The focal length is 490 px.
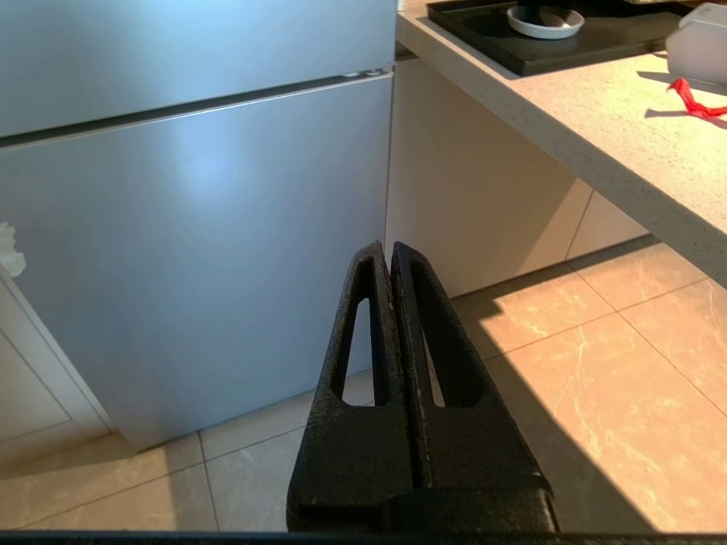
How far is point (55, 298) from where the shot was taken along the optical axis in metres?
0.767

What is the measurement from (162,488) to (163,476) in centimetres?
2.7

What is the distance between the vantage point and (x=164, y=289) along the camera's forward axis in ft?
2.755

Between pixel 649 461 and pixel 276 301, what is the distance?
0.928m

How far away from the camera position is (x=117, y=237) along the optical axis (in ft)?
2.424

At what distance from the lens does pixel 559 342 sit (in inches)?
54.24

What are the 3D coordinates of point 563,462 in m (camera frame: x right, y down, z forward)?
(0.456, 0.434, 1.149)

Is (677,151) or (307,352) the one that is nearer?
(677,151)

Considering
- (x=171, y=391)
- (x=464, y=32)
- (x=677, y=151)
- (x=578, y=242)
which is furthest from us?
(x=578, y=242)

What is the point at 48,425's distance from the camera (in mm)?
1069

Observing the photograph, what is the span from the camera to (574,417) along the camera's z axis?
48.30 inches

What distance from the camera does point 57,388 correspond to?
1.006 meters

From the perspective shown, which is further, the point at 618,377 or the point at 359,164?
the point at 618,377

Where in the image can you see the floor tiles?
[618, 363]

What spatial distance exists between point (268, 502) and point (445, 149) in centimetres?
82.9

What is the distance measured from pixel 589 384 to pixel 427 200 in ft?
2.192

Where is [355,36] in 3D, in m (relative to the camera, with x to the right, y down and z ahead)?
(-0.011, -0.326, 0.686)

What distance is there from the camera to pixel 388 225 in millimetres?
1044
